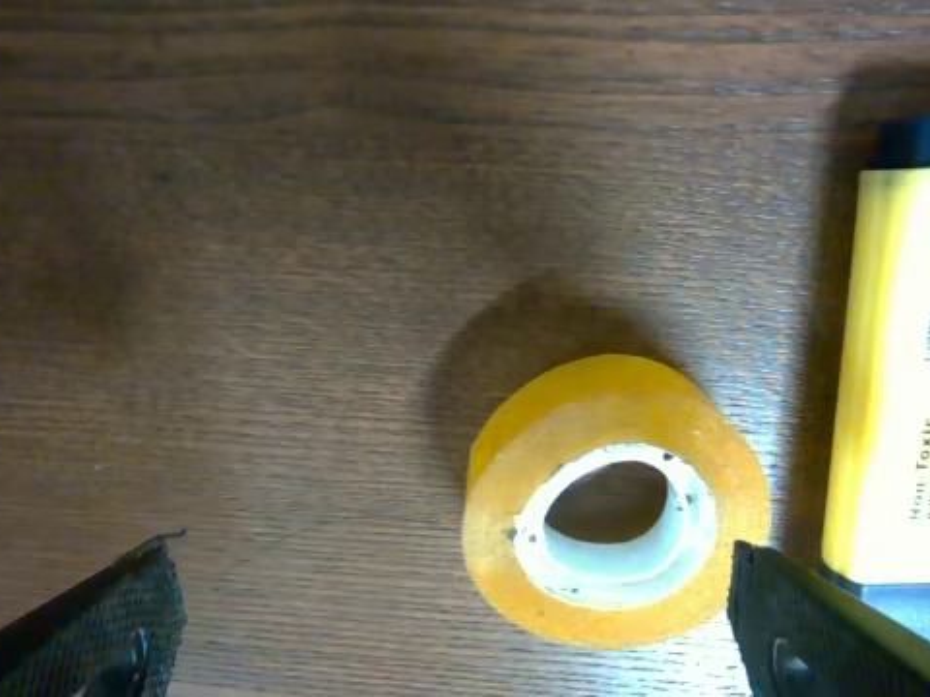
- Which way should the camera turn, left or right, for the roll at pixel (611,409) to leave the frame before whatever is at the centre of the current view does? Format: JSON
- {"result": "left"}
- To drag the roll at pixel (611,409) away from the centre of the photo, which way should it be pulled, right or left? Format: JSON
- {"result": "right"}
